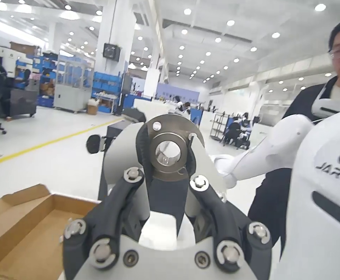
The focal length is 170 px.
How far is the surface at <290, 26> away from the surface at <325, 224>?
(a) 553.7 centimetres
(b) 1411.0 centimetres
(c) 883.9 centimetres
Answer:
c
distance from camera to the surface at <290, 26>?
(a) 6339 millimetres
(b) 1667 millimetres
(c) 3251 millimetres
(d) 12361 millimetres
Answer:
a
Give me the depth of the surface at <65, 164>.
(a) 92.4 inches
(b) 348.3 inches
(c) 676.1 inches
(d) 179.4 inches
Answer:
a
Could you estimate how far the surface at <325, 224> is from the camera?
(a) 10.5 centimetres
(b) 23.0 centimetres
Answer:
b
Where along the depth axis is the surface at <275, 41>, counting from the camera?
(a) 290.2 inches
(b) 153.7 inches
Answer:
a
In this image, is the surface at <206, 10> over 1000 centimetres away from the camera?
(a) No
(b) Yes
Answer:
a
